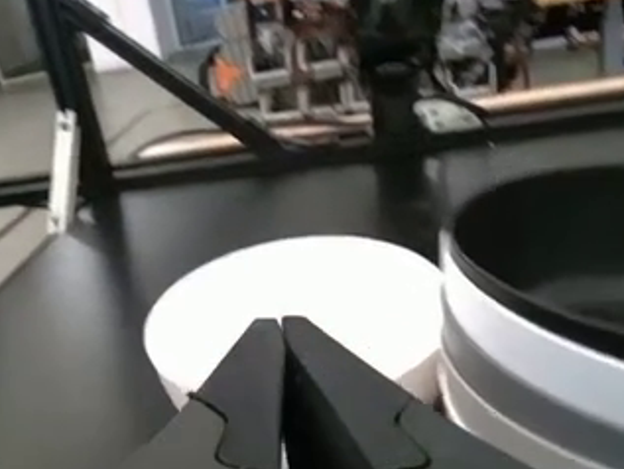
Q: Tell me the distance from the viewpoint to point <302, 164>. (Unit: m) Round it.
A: Roughly 0.71 m from the viewpoint.
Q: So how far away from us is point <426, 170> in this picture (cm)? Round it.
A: I'd say 64 cm.
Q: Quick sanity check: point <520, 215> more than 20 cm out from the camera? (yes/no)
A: Yes.
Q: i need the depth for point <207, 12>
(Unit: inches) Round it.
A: Around 186 in.
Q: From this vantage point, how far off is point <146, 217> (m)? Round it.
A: Close to 0.64 m.
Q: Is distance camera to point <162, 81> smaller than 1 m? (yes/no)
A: Yes.
